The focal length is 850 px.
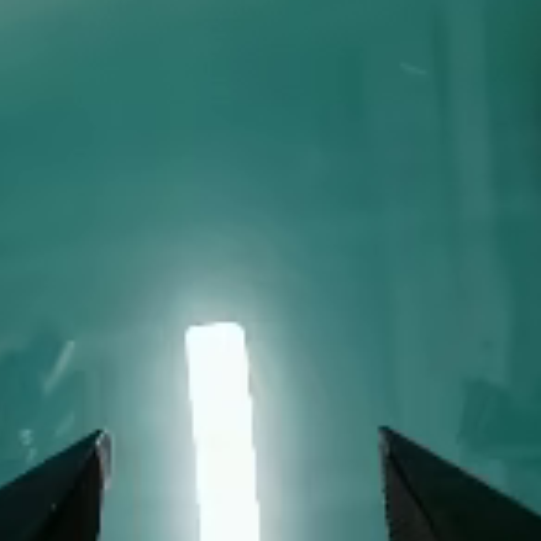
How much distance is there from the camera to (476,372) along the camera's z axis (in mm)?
418

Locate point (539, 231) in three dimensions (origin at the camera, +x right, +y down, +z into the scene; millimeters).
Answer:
(126, -18, 417)

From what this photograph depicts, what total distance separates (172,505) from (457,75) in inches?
10.51

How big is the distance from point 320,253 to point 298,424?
89 mm

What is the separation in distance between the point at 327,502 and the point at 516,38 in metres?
0.245

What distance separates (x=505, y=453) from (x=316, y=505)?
97 mm

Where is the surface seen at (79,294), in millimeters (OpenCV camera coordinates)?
(-106, 13, 468)

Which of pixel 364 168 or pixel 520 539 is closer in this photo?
pixel 520 539

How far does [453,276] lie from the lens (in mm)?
425

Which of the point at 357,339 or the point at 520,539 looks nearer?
the point at 520,539

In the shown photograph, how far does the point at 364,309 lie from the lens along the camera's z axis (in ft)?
1.426

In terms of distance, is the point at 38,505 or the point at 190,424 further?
the point at 190,424

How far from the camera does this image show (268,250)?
0.452 meters

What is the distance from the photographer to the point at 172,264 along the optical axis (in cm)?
46.3

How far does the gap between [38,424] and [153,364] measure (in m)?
0.075

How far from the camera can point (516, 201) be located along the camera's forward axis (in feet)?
1.381

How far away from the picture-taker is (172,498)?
45.5cm

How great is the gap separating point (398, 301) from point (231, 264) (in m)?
0.090

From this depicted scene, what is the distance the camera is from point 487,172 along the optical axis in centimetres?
42.6

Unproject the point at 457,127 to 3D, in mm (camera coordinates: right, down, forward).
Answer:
(91, -69, 432)

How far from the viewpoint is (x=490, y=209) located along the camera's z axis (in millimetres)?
424
